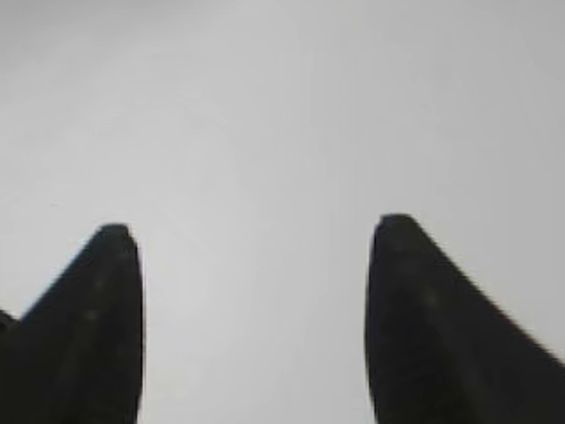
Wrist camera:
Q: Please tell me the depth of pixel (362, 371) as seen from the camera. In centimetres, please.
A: Around 35.3 centimeters
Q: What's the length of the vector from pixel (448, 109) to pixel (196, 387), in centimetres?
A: Around 18.0 centimeters
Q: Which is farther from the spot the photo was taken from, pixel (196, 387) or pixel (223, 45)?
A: Pixel (223, 45)
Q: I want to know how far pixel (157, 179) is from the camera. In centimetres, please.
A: Around 39.3 centimeters
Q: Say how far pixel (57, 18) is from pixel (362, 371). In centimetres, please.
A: Around 23.4 centimeters
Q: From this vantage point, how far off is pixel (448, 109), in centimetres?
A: Around 42.4 centimeters
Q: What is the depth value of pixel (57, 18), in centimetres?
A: Around 44.0 centimeters
